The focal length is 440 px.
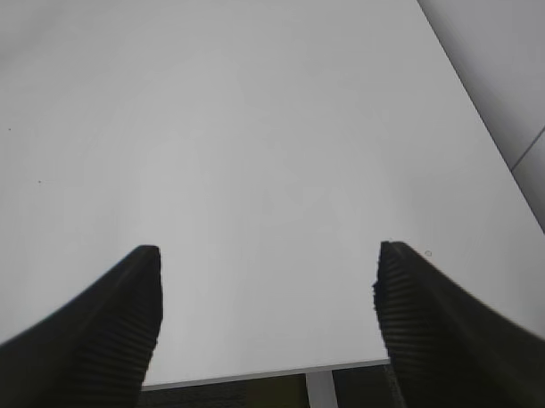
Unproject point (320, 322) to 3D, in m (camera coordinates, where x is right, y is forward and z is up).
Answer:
(0.039, 0.356, -0.095)

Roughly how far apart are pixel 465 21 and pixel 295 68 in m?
0.230

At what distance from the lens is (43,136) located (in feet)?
1.459

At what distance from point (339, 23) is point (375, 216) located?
0.994 ft

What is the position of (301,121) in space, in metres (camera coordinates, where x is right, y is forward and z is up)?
(0.032, 0.476, 0.091)

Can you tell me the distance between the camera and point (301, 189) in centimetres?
42.6

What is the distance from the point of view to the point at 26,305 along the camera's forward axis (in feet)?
1.154

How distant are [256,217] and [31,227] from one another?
7.73 inches

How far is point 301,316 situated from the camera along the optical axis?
0.358 meters

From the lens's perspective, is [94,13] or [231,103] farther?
[94,13]

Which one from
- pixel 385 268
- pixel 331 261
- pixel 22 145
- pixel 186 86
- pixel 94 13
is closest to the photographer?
pixel 385 268

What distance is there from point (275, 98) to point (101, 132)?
7.47 inches

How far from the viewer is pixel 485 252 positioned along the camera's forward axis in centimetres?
39.7

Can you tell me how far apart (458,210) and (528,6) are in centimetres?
22.5

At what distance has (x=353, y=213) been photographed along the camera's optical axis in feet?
1.359

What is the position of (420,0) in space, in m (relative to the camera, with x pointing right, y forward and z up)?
(0.225, 0.655, 0.310)

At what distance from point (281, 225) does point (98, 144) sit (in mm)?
204

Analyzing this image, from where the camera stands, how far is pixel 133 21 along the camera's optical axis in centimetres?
55.4

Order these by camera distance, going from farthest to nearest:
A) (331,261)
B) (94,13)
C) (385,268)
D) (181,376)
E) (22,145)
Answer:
(94,13)
(22,145)
(331,261)
(181,376)
(385,268)

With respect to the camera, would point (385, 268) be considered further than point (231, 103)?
No

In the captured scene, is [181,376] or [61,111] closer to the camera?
[181,376]

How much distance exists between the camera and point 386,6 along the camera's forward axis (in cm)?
60.7

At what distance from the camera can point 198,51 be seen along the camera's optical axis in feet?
1.742
